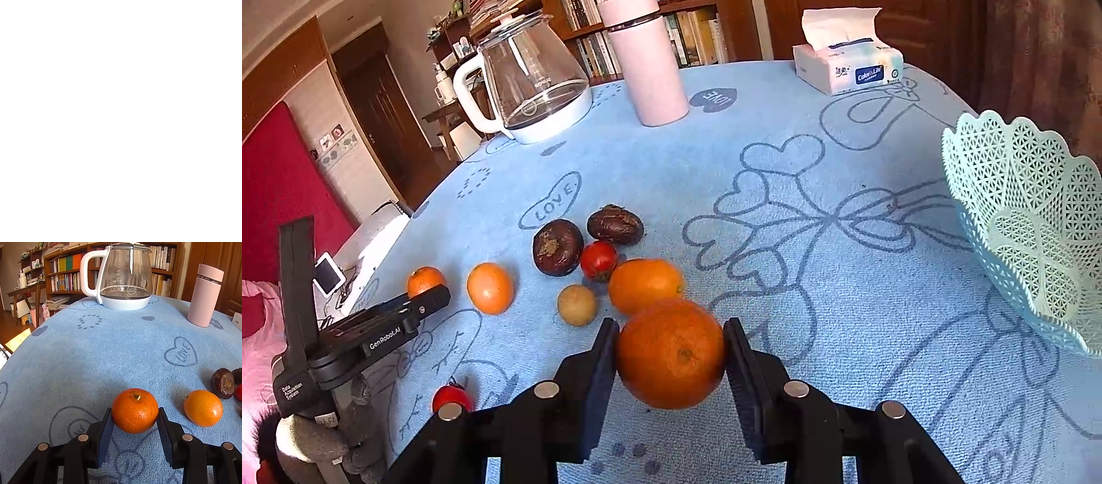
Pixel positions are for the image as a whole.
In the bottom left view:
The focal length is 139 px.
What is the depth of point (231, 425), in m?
0.134
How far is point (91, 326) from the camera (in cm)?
24.3
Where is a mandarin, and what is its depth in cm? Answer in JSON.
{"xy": [135, 411], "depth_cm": 9.8}
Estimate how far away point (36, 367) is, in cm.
16.2
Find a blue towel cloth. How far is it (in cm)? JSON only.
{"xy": [91, 362], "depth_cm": 18.2}
